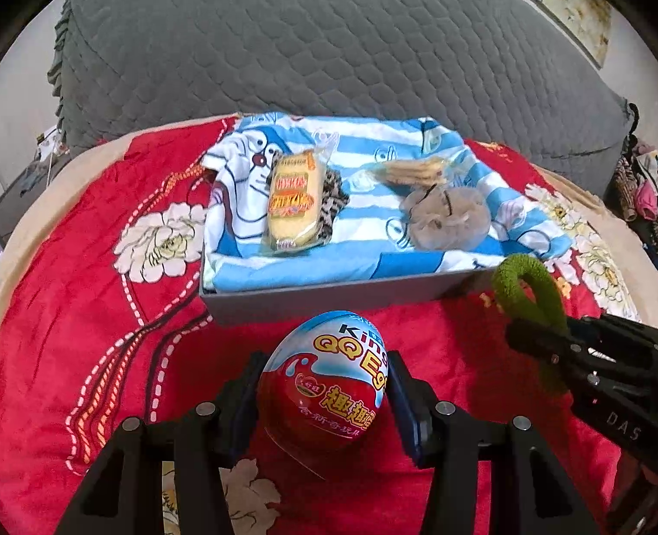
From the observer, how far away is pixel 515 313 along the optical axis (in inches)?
5.07

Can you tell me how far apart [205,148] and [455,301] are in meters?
0.351

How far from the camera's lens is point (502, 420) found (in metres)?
0.130

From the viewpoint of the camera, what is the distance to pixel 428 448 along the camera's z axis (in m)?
0.061

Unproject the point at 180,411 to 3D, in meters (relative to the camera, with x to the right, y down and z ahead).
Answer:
(-0.087, 0.082, 0.121)

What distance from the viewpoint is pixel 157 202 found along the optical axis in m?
0.221

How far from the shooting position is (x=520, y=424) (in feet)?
0.187

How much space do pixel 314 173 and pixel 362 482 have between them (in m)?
0.212

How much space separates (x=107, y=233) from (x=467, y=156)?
41.5 cm

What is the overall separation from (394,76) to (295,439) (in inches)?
24.79

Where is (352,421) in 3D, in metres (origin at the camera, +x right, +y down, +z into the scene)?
(0.008, 0.054, 0.082)

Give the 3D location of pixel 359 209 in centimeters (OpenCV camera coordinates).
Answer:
(3.0, -5.6, 25.3)

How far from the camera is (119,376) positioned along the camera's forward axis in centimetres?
11.7

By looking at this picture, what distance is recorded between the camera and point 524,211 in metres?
0.226

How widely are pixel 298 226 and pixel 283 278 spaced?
0.173ft

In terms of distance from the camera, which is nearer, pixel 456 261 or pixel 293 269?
pixel 293 269

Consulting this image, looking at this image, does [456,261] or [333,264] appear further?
[456,261]

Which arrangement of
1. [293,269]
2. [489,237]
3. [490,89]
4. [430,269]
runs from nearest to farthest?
[293,269]
[430,269]
[489,237]
[490,89]

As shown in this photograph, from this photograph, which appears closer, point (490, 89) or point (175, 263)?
point (175, 263)

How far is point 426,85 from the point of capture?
47.7 centimetres

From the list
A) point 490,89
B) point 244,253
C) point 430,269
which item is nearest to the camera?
point 430,269

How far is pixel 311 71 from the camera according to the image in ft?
1.430

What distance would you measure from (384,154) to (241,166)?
7.80 inches
